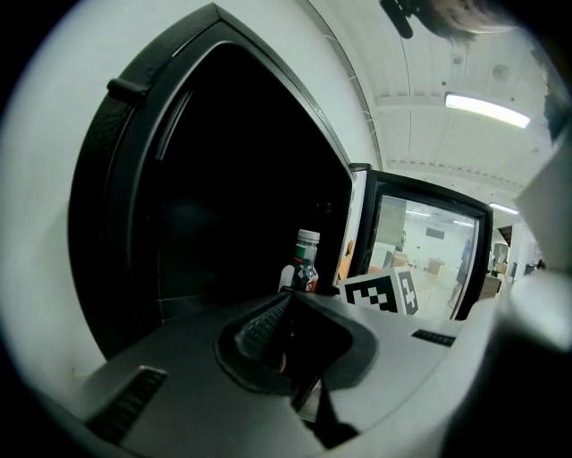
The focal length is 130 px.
Tell me whether the surface at [368, 292] is closer to the camera than the surface at [399, 218]. True or false?
=> True
I want to know how far the surface at [399, 218] is from the surface at [359, 141]. I need it in centimeters. Roughly is fine.
=> Roughly 168 cm
How far away does the surface at [378, 240] sit from the point where this was shot? I need it in centimeters. Roughly is fine.
=> Roughly 28 cm
Let me know the depth of the surface at [359, 141]. I need it in centimeters. Roughly is fine.
=> Roughly 142 cm
Guess how far the surface at [373, 246] is from the lens. I need it in centimeters. Roughly is fine.
=> Roughly 27 cm
So how far is the surface at [368, 292] from the surface at [413, 190]? I need it in centimeters. Roughly is fine.
=> Roughly 27 cm
Work out how far the surface at [413, 190] is from the camera's viewpoint. I need it in centimeters. Roughly is fine.
=> Roughly 23 cm
